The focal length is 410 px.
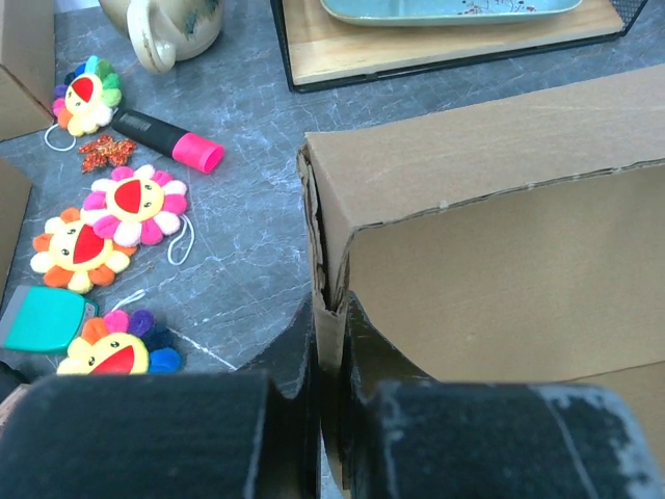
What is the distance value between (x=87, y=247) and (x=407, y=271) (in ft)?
0.760

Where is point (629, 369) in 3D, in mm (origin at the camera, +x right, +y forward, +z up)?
(172, 239, -70)

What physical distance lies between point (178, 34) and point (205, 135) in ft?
0.281

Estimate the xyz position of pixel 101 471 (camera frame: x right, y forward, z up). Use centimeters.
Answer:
(-1.8, 3.0, -1.7)

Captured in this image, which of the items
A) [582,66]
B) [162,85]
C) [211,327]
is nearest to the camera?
[211,327]

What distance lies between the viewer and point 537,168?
89 millimetres

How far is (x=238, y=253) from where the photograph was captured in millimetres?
294

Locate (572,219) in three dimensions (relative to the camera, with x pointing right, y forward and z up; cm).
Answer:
(10.2, 17.7, 1.4)

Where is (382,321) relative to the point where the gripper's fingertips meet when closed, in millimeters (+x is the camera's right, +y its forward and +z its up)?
(22, 36, -14)

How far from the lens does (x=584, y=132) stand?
0.101 metres

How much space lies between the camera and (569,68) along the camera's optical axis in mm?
344

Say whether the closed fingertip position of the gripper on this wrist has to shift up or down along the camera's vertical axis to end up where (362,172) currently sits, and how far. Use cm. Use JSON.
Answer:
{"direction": "up", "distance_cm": 3.7}

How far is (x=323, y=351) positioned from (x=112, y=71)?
36.9cm

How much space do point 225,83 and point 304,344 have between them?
33.4cm

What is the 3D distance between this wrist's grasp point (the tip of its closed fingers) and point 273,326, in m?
0.131

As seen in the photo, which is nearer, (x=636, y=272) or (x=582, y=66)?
(x=636, y=272)

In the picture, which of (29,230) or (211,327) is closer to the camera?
(211,327)

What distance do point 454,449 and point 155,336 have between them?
26.5cm

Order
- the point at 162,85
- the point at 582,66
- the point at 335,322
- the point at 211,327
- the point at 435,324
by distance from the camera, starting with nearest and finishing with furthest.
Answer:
the point at 335,322
the point at 435,324
the point at 211,327
the point at 582,66
the point at 162,85

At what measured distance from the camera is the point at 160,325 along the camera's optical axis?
0.269m

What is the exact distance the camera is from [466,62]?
0.352 metres

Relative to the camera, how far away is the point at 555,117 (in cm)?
11.1

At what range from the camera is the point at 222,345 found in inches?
10.51

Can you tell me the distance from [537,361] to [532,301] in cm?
4.6

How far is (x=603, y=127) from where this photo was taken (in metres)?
0.102

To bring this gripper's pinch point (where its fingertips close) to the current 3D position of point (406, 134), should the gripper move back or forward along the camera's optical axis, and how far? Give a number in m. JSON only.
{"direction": "back", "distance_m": 0.035}
